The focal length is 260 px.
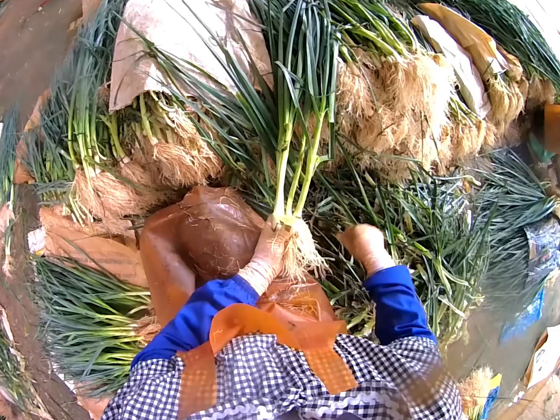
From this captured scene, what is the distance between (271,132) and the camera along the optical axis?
549mm

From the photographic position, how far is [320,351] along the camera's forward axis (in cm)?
29.2

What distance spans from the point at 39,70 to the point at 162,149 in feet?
8.842

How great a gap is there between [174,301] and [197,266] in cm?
9.6

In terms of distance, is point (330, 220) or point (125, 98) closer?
point (125, 98)

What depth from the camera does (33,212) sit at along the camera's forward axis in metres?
0.868

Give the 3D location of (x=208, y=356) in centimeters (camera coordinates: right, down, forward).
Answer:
(-8.1, 17.9, 27.0)

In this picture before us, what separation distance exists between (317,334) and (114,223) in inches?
26.05

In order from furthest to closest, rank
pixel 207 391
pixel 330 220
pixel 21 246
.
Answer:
pixel 21 246, pixel 330 220, pixel 207 391

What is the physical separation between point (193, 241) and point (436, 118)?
726 millimetres

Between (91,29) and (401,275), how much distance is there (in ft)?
3.591

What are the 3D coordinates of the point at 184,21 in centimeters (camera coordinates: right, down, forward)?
(-21.0, -45.3, 46.4)

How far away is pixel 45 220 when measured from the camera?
2.355 feet

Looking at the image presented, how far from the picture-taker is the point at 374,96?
52.3cm

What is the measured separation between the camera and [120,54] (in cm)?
44.0

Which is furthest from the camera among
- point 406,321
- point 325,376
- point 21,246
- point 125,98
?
point 21,246

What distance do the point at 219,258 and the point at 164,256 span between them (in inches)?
5.35

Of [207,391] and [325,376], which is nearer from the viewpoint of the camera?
[207,391]

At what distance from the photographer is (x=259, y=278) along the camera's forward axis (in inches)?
18.13

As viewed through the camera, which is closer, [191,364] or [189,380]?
[189,380]

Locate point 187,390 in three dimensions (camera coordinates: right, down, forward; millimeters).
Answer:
(-91, 196, 214)

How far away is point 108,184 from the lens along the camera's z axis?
1.635 ft

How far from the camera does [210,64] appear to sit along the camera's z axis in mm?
501
